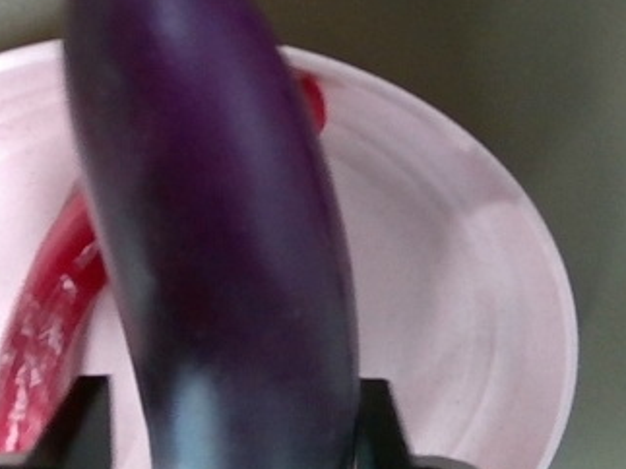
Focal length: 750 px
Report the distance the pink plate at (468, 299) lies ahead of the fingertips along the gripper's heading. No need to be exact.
2 centimetres
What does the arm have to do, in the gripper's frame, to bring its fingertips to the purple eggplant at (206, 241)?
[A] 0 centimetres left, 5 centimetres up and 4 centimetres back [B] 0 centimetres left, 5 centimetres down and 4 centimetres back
A
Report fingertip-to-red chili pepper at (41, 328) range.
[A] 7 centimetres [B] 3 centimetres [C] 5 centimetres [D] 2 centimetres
C
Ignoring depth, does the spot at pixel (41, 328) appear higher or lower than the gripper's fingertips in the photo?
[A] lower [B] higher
B
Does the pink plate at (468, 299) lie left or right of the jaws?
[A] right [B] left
A
